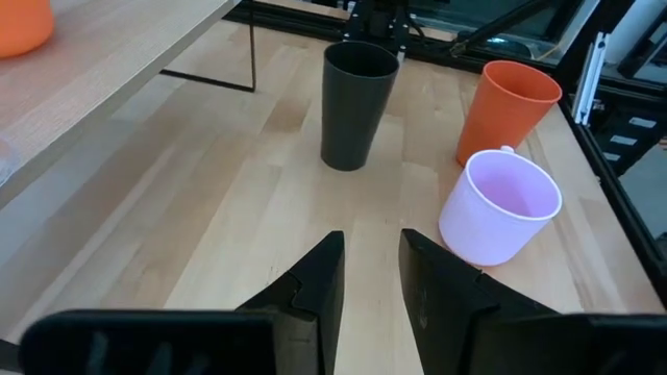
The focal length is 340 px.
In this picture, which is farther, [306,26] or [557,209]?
[306,26]

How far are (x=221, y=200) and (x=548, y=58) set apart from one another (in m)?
0.70

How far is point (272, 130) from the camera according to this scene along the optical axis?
0.45 meters

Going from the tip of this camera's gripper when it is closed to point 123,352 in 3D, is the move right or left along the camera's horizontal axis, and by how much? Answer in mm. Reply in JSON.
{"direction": "left", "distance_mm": 33}

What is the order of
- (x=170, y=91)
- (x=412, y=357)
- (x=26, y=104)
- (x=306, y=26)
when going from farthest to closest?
1. (x=306, y=26)
2. (x=170, y=91)
3. (x=412, y=357)
4. (x=26, y=104)

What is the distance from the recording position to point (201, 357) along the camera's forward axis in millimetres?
36

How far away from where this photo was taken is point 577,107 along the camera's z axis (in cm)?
58.8

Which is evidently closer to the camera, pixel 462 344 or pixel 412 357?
pixel 462 344

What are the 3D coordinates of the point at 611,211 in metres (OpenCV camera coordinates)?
(0.356, 0.027, 0.433)

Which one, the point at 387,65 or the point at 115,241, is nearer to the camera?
the point at 115,241

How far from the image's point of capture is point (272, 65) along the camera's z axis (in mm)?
565

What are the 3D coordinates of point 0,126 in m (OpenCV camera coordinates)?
(-0.186, -0.036, 0.186)

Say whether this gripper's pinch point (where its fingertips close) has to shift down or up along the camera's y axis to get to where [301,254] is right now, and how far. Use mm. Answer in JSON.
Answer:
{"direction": "down", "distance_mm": 42}

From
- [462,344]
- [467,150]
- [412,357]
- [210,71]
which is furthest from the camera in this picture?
[210,71]

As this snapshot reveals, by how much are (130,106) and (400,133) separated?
36.7 centimetres

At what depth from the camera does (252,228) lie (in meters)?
0.34

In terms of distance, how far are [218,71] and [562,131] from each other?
56.7 centimetres

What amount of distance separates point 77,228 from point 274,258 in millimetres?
186

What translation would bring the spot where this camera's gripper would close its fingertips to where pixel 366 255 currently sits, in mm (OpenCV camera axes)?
(20, 45, 228)

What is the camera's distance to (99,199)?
338 mm

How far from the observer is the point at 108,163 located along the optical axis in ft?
1.22

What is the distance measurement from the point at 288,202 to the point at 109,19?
8.99 inches

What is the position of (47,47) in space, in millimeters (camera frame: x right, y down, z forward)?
(-211, -105, 244)

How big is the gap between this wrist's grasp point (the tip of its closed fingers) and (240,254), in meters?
0.24

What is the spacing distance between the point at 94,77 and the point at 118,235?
153mm

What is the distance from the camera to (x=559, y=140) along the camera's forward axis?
53.3 centimetres

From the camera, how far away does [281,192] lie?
37.9cm
